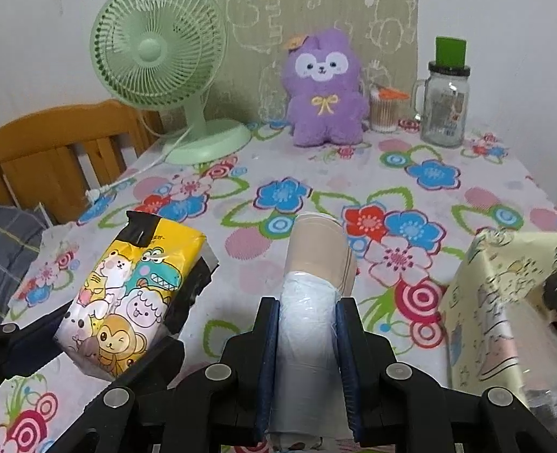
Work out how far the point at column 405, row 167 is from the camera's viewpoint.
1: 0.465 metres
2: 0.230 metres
1
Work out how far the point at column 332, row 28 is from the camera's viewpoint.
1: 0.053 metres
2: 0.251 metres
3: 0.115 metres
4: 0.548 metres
4
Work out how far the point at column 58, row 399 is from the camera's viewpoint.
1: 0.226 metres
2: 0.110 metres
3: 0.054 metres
1
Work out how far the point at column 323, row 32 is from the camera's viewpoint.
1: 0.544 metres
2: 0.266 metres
1
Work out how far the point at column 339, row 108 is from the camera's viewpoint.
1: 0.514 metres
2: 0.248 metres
1
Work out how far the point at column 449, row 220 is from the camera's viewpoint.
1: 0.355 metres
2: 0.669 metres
1
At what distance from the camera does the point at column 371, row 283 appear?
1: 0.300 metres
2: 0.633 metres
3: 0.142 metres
1
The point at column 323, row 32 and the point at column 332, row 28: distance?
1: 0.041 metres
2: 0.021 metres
2
